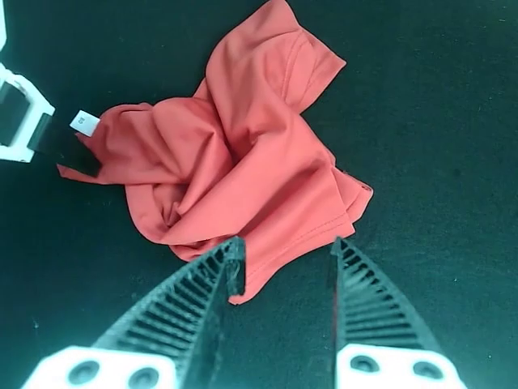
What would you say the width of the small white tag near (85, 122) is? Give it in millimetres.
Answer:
18 mm wide.
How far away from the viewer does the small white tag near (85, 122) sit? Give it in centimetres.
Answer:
It's roughly 29.1 cm from the lens.
